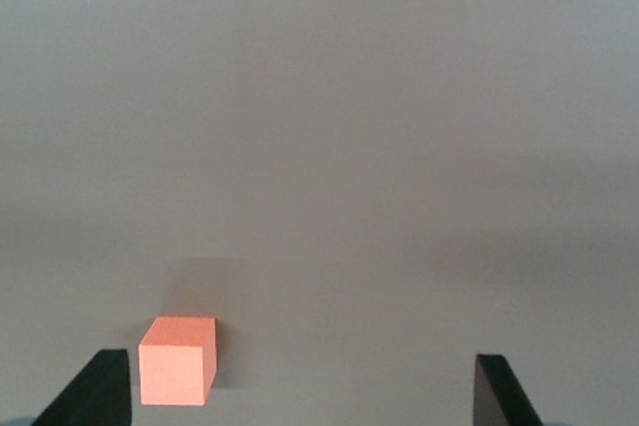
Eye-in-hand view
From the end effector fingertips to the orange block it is 17.1 in.
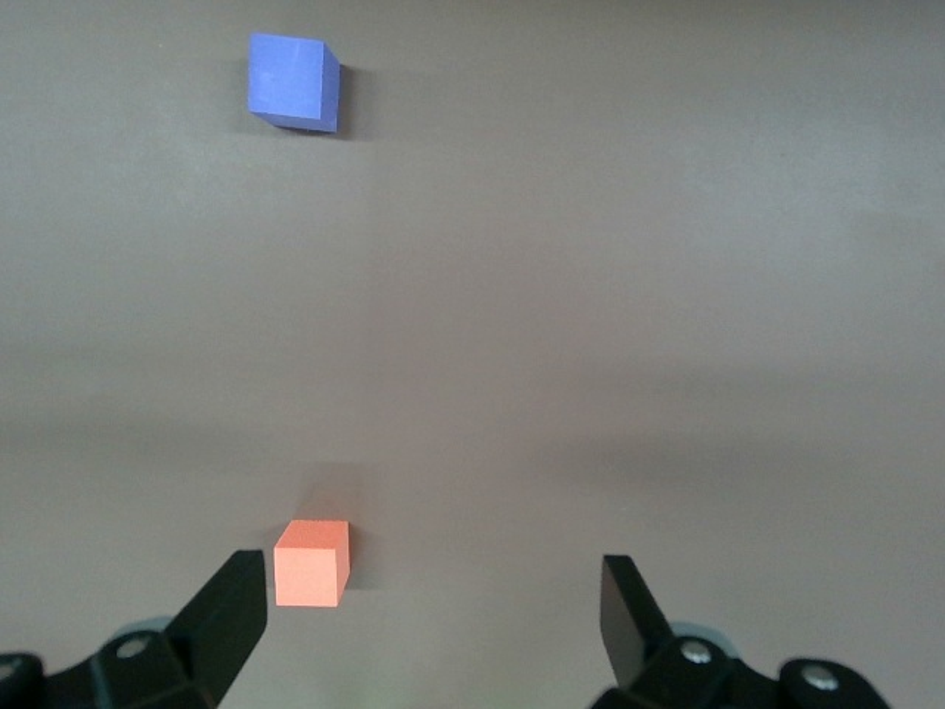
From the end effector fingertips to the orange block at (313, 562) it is 17.2 in.
